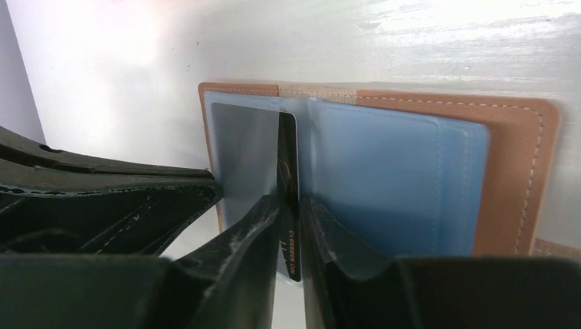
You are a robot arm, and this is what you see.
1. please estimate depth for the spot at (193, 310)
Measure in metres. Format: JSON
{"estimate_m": 0.05}
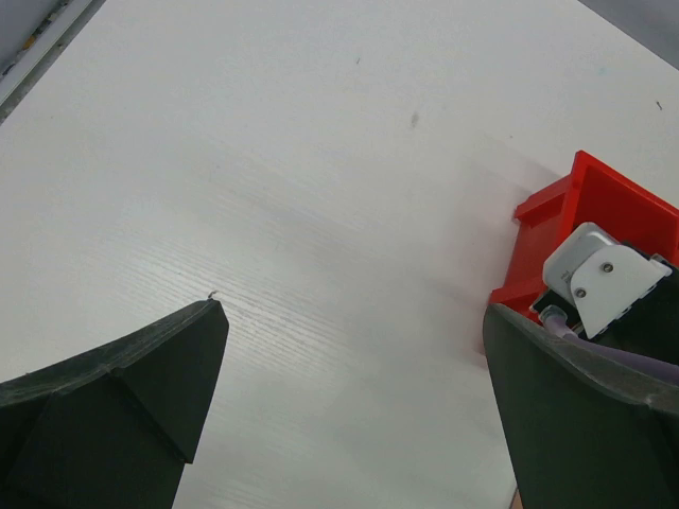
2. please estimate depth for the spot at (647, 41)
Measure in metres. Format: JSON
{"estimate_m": 0.54}
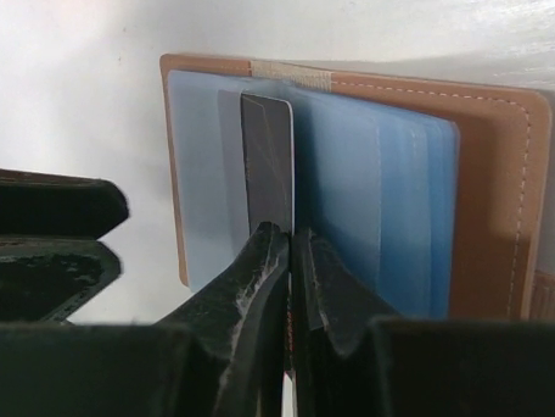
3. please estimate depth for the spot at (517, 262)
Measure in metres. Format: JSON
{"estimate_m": 0.12}
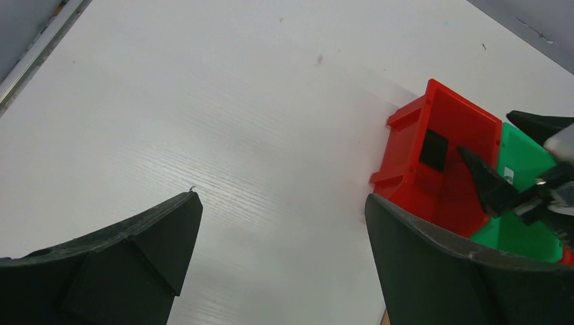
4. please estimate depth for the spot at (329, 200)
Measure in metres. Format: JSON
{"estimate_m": 0.37}
